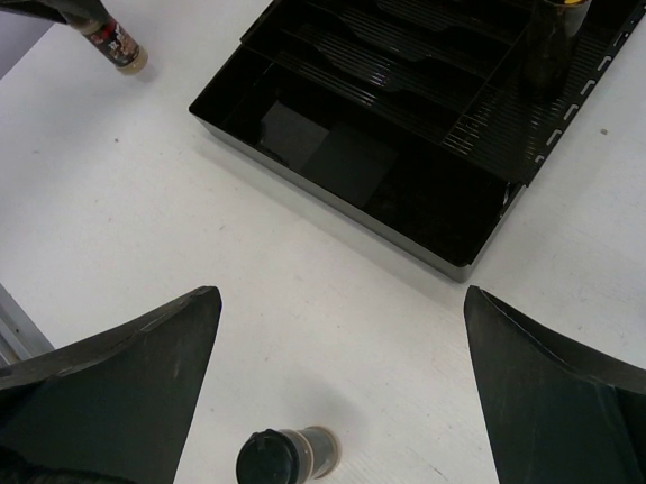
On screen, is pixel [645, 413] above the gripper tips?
no
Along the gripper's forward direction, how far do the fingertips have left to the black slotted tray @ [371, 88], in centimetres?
32.4 cm
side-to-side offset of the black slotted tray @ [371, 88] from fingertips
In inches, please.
0.6 in to the right
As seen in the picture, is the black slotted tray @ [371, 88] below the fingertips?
no
